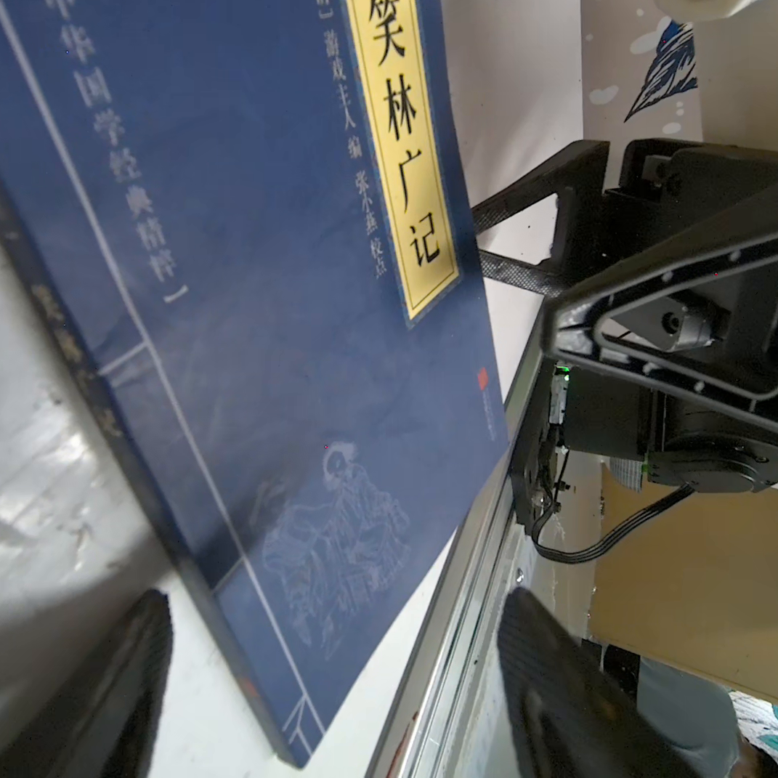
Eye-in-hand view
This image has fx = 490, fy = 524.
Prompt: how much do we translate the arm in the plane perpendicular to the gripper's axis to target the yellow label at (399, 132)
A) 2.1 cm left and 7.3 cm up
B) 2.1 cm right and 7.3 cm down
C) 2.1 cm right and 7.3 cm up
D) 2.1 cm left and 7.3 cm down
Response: C)

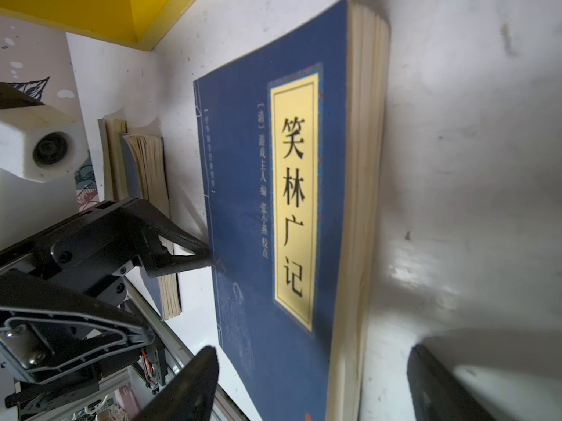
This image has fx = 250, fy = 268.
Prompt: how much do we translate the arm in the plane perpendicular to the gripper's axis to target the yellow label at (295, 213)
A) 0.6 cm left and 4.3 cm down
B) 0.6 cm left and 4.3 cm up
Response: B)

